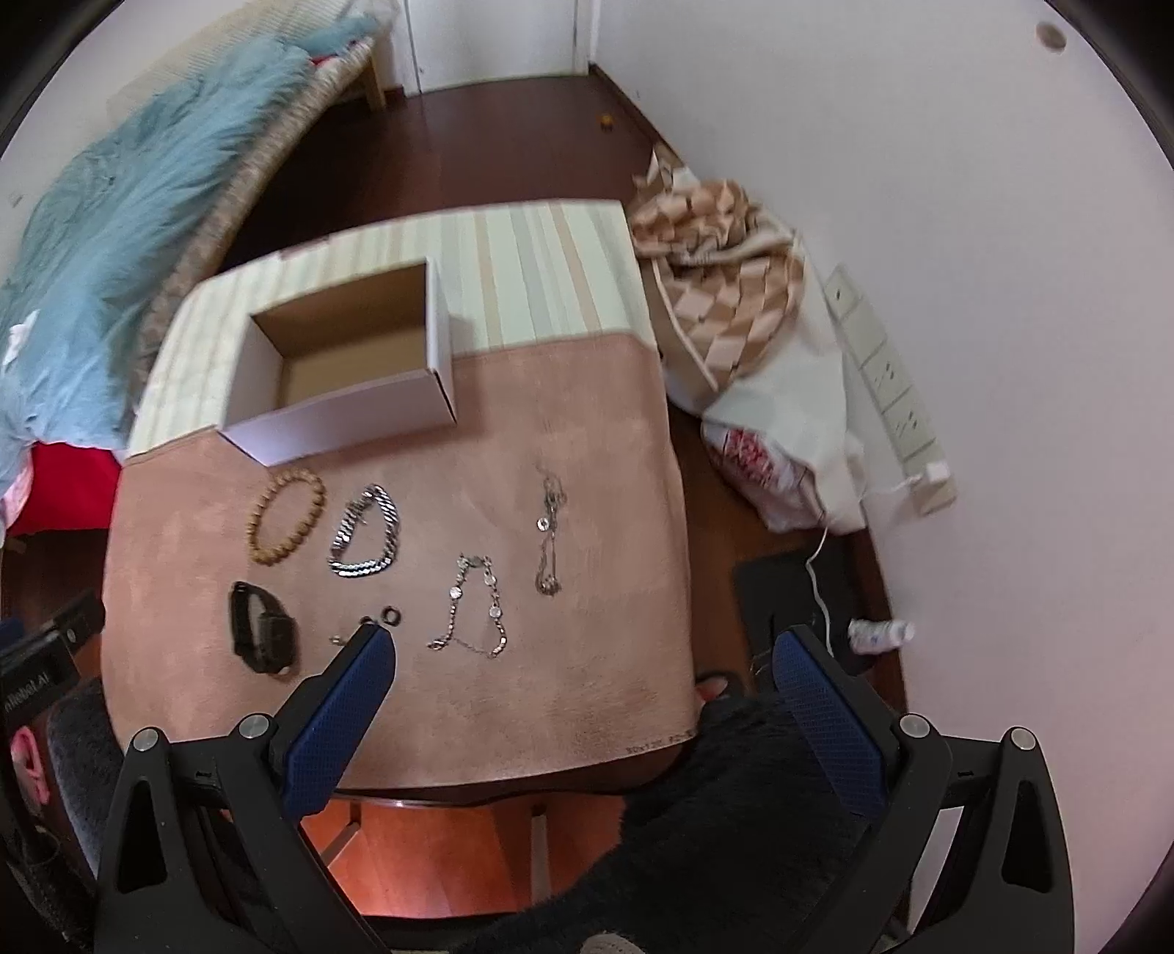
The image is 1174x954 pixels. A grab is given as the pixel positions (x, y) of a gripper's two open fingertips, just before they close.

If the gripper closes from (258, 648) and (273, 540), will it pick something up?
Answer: No

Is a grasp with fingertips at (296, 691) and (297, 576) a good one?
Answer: No

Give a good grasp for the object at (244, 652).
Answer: [[230, 633], [300, 618]]

